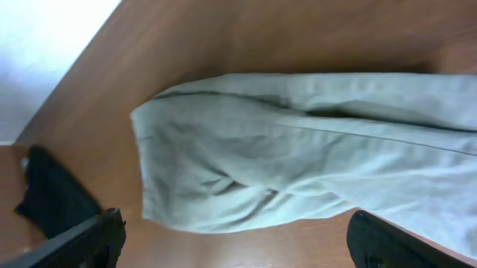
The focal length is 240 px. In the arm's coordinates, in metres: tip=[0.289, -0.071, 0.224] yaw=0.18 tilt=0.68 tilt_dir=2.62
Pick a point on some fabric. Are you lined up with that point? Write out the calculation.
Fabric: at (273, 149)
Going straight down, the gripper lands at: (338, 161)
Offset right in the picture ~ -0.083 m
Offset up in the picture ~ 0.012 m
Picture right, in the arm's axes = (cos(yaw), sin(yaw)) = (cos(0.18), sin(0.18)) = (0.984, 0.179)
Picture up, in the arm's axes = (-sin(yaw), cos(yaw)) = (-0.179, 0.984)
Move = offset right * picture right + offset up * picture up = -0.083 * (0.984, 0.179) + 0.012 * (-0.179, 0.984) = (-0.084, -0.003) m
Goal = tip + move = (0.289, -0.071) + (-0.084, -0.003) = (0.205, -0.074) m
Distance to move = sqrt((-0.084)**2 + (-0.003)**2) = 0.084 m
Lined up (within 0.02 m)? 0.084 >= 0.02, so no
